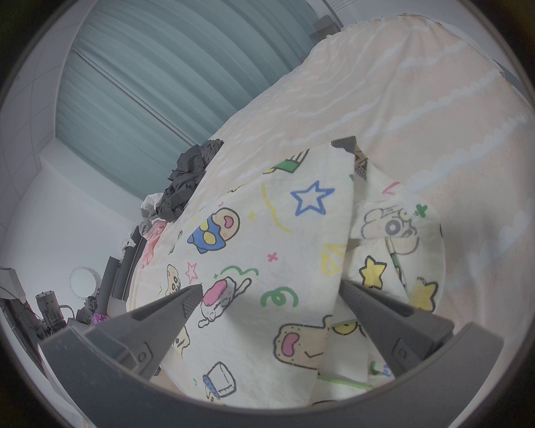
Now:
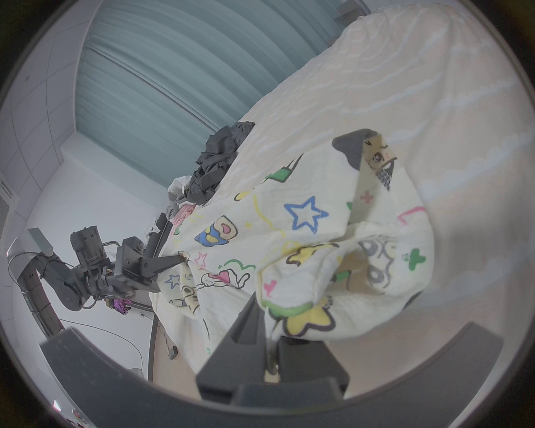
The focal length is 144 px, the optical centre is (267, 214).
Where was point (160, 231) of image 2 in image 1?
[135, 245]
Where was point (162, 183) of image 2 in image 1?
[137, 195]
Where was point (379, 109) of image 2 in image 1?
[312, 139]
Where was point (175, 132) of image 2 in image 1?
[151, 145]
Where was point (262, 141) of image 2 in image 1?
[224, 164]
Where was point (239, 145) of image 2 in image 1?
[208, 163]
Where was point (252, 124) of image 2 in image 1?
[221, 142]
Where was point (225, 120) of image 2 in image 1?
[200, 134]
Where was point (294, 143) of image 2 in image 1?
[244, 170]
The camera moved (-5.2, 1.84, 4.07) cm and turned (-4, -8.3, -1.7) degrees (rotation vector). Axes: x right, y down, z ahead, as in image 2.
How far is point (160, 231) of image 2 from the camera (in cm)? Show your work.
Match in image 1: (135, 245)
Lens distortion: too large to triangulate
Depth ≈ 203.8 cm
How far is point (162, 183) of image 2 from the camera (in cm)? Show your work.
Match in image 1: (137, 195)
Lens distortion: too large to triangulate
Depth ≈ 219.9 cm
